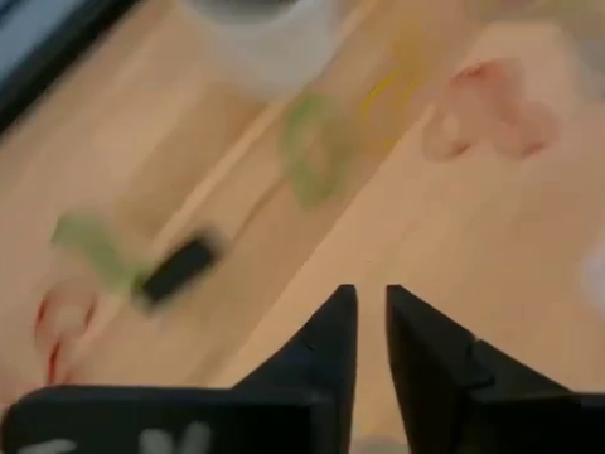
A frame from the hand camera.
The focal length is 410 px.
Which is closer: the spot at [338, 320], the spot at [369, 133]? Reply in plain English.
Pretty sure it's the spot at [338, 320].

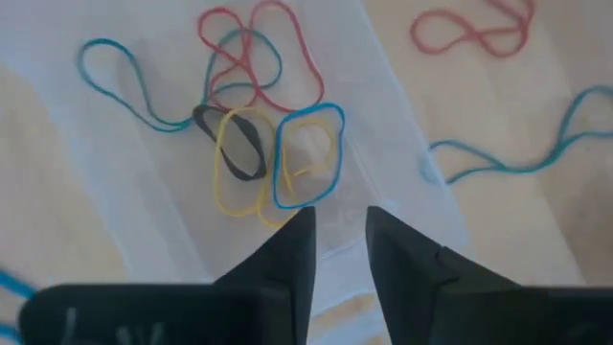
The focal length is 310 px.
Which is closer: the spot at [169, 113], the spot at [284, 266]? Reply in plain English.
Pretty sure it's the spot at [284, 266].

